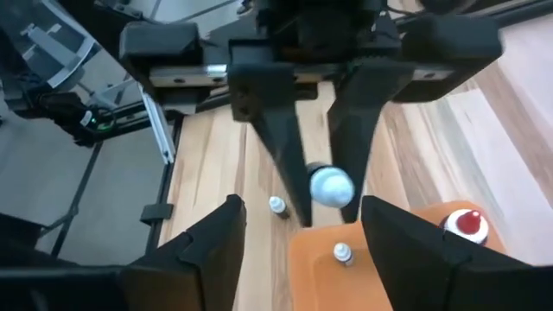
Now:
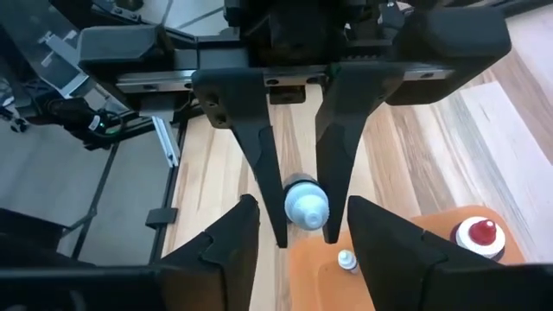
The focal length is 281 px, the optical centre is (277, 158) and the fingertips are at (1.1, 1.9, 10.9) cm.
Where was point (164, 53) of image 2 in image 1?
[195, 49]
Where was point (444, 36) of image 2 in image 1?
[449, 40]
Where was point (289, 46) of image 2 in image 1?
[313, 45]
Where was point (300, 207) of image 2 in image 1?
[329, 187]
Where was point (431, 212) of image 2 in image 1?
[419, 206]
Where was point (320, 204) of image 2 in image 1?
[347, 185]
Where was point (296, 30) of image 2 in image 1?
[323, 31]
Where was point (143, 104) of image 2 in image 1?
[167, 98]
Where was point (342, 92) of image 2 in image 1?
[360, 88]
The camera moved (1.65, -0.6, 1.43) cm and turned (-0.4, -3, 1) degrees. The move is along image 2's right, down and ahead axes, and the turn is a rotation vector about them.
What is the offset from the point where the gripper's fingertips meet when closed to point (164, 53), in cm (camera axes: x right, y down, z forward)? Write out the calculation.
Same point in image 1: (195, 49)
Lens distortion: small
Corrected for the turn = (195, 49) rotated by (0.4, 3, -1) degrees = (209, 50)
Disparity in x = 209 - 164 = 45 px
Pixels from centre = 209 - 277 = -68 px
Depth = (focal length * move right - pixels from centre * move ahead) / disparity = (281 * 1.65 - (-68) * 1.43) / 45 = (463.65 - (-97.24)) / 45 = 560.89 / 45 = 12.5 cm
Right of the camera = (x - centre x) * depth / focal length = (164 - 277) * 12.5 / 281 = -5.0 cm
Down from the camera = (y - centre y) * depth / focal length = (53 - 158) * 12.5 / 281 = -4.7 cm
Offset = (right, down, depth) - fingertips = (-5.0, -4.7, 12.5) - (1.1, 1.9, 10.9) = (-6.1, -6.6, 1.6) cm
Between the fingers? no
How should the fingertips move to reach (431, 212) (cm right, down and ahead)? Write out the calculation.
Same point in image 1: (419, 206)
Lens distortion: small
Corrected for the turn = (419, 206) rotated by (0.4, 3, -1) degrees = (439, 203)
Disparity in y = 203 - 212 = -9 px, too small to triangulate
Estimated depth ≈ 30.7 cm
Right of the camera ≈ 17.0 cm
Down from the camera ≈ 5.9 cm
Offset = (right, down, depth) - fingertips = (17.0, 5.9, 30.7) - (1.1, 1.9, 10.9) = (15.9, 4.0, 19.8) cm
Between the fingers? no
